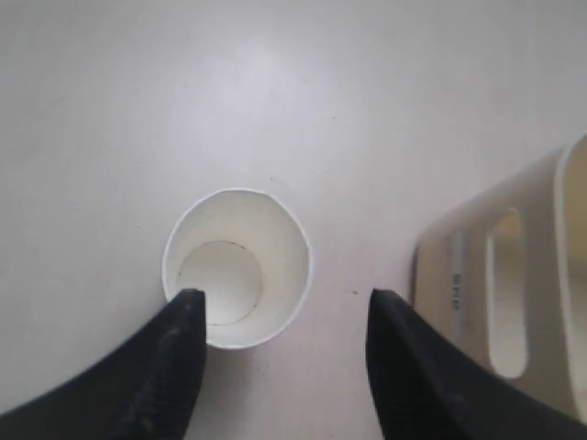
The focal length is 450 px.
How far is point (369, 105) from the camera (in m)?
0.365
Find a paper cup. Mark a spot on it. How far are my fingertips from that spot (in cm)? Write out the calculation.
Where the fingertips would meet: at (290, 320), depth ≈ 12.0 cm
Paper cup: at (237, 247), depth ≈ 29.5 cm
Ahead = object depth - fingertip depth = 29.5 - 12.0 = 17.5 cm
Right of the fingertips ≈ -3.6 cm
Down from the fingertips ≈ -0.2 cm
Straight-line distance = √(ahead² + right² + down²) = √(17.5² + (-3.6)² + (-0.2)²) = 17.9 cm
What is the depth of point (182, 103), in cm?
32.7
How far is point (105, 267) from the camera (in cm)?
27.7
